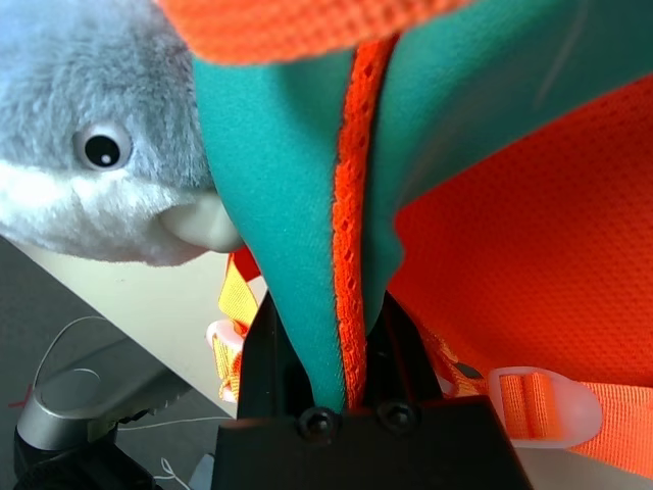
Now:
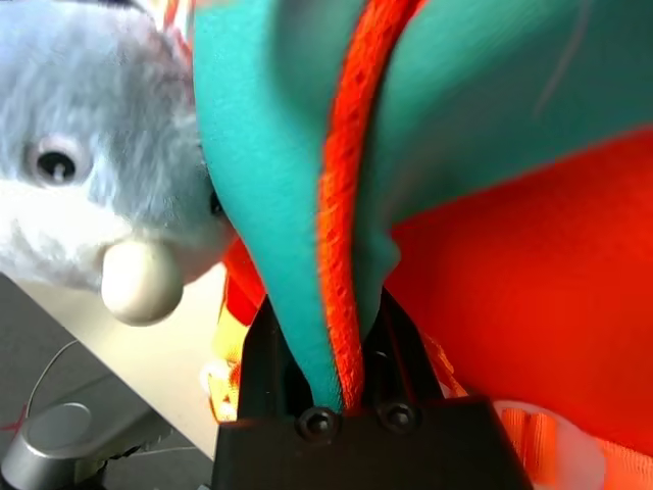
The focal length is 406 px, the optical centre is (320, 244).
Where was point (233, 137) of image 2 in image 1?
moved
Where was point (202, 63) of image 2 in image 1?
moved
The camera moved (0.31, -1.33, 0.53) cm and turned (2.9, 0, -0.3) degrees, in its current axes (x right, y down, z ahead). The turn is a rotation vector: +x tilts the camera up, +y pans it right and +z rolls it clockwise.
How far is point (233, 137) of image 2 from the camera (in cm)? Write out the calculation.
In image 1: it moved, so can't triangulate
Estimated depth ≈ 6.4 cm
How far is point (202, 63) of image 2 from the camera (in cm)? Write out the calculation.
In image 1: it moved, so can't triangulate
Estimated depth ≈ 6.1 cm
